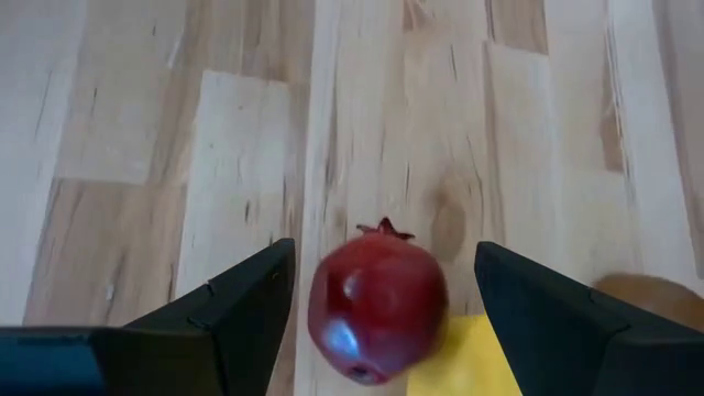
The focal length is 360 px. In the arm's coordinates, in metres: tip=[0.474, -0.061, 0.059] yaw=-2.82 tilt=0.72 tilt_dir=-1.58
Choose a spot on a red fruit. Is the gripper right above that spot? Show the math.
Red fruit: at (377, 307)
Going straight down, the gripper lands at: (386, 263)
Offset right in the picture ≈ -0.002 m
Offset up in the picture ≈ -0.013 m
Picture right, in the arm's axes = (cos(yaw), sin(yaw)) = (cos(-2.82), sin(-2.82)) = (-0.949, -0.316)
Picture up, in the arm's axes = (-sin(yaw), cos(yaw)) = (0.316, -0.949)
Move = offset right × picture right + offset up × picture up = -0.002 × (-0.949, -0.316) + (-0.013) × (0.316, -0.949) = (-0.002, 0.013) m
Target = tip + move = (0.474, -0.061) + (-0.002, 0.013) = (0.472, -0.048) m
Length of the move = √((-0.002)² + 0.013²) = 0.013 m
Lined up (within 0.02 m)? 0.013 < 0.02, so yes
